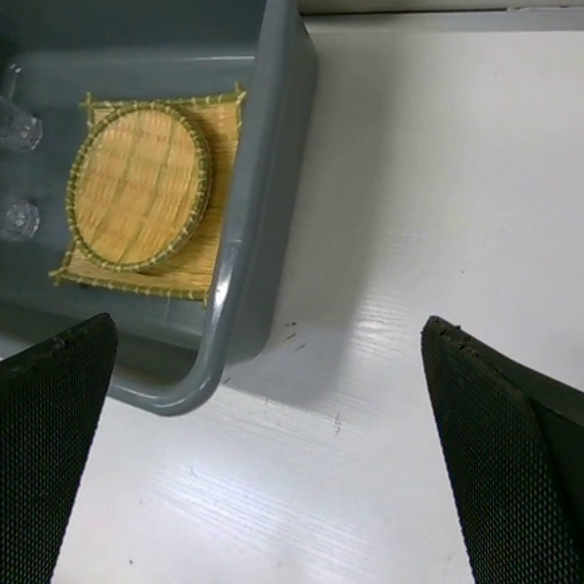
1. Where is the yellow-tan woven disc left-right relative to the gripper fingers, and how far?
A: 15 cm left
B: 15 cm right
A
2. In the direction the gripper is pointing, how far off is the yellow-tan woven disc?
A: 34 cm
B: 54 cm
A
